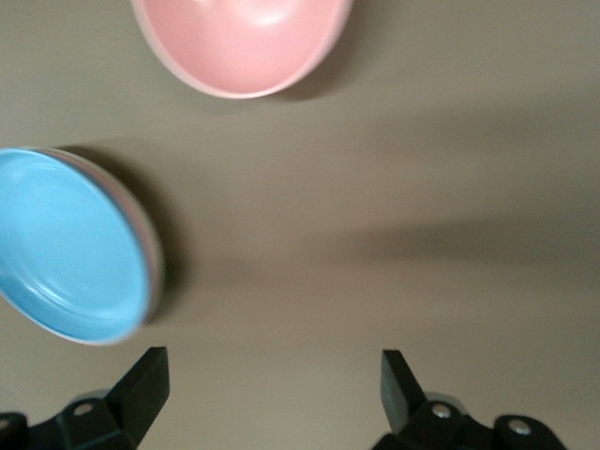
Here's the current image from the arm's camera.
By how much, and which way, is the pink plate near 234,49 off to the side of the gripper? Left: 3.7 cm.
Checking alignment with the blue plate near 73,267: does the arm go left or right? Left.
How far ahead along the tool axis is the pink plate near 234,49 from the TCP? 11.9 cm.
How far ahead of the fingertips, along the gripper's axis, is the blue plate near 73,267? 19.6 cm.
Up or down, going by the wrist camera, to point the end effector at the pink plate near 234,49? Up.
